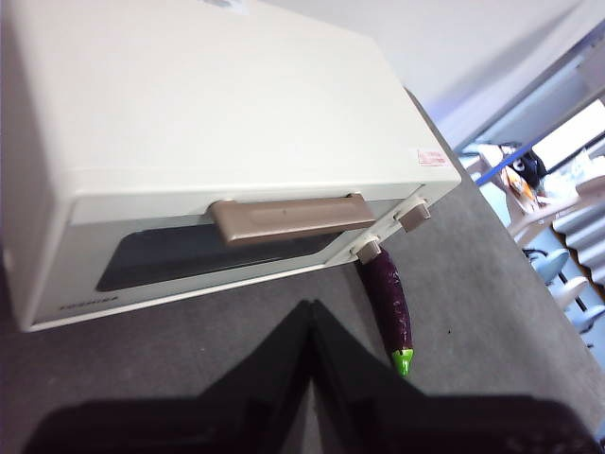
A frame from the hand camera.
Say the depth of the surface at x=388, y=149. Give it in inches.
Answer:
14.5 inches.
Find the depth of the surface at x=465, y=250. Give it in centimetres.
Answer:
76.5 centimetres.
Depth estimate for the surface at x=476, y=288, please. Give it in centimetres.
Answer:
71.9 centimetres.
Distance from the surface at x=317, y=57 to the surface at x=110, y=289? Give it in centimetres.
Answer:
26.1 centimetres.
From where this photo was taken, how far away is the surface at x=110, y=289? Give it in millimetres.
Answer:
311 millimetres.
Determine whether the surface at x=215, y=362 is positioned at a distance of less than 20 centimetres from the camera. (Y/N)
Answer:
N.
